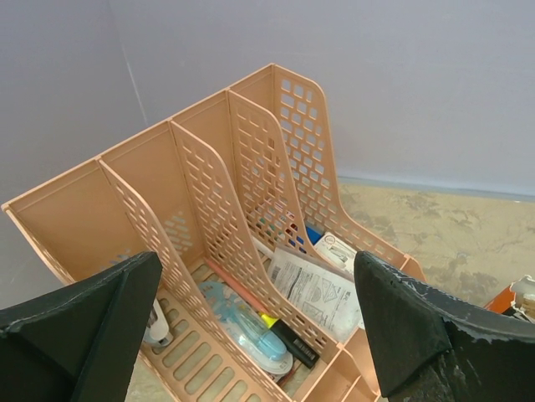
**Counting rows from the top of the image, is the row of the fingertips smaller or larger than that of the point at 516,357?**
The row number is smaller for the fingertips.

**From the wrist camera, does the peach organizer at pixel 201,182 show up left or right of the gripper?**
Compared with the jaws, the peach organizer at pixel 201,182 is off to the left.

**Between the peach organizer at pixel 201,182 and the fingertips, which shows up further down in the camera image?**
In the camera image, the fingertips appear further down.

